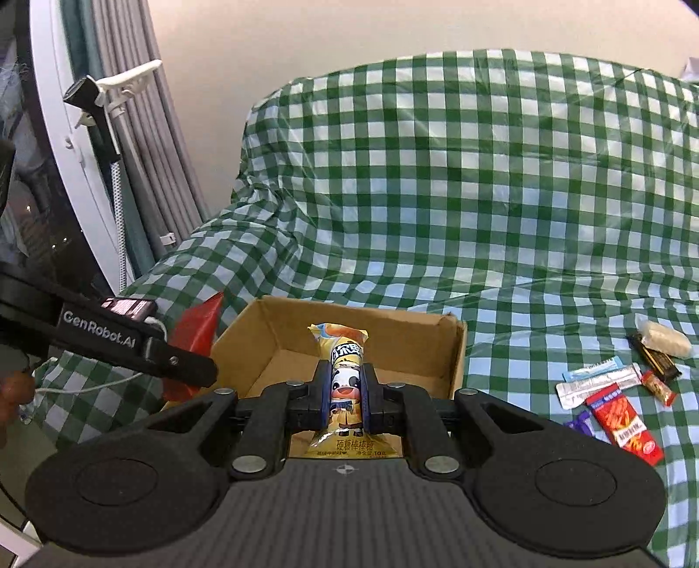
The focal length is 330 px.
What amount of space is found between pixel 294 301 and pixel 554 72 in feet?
2.016

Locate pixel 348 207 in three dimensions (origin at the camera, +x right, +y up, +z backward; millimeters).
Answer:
(4, 173, -657)

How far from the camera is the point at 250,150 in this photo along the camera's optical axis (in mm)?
682

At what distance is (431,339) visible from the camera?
0.364m

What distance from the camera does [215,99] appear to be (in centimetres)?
80.9

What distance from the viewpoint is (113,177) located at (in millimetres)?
629

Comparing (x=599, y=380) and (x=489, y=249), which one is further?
(x=489, y=249)

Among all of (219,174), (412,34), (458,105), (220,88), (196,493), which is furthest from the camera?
(219,174)

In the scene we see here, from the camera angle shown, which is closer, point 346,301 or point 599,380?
point 599,380

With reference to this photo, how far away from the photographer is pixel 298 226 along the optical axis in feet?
2.191

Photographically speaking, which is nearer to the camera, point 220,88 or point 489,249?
point 489,249

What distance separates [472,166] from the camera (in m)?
0.537

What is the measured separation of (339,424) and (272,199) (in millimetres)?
644

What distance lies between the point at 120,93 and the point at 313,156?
1.705 feet

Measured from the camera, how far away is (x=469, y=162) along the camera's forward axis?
1.758ft

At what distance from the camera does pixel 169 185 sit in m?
0.882

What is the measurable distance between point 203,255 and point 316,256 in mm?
235

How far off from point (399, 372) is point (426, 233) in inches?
12.21

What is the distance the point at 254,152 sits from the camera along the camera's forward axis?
68.1cm

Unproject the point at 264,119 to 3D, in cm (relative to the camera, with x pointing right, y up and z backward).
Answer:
(-18.2, 38.1, -63.7)

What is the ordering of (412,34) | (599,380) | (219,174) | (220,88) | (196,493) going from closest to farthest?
(196,493) → (599,380) → (412,34) → (220,88) → (219,174)

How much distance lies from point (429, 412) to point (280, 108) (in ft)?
2.349

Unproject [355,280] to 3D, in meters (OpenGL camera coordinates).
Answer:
(0.018, 0.023, -0.659)
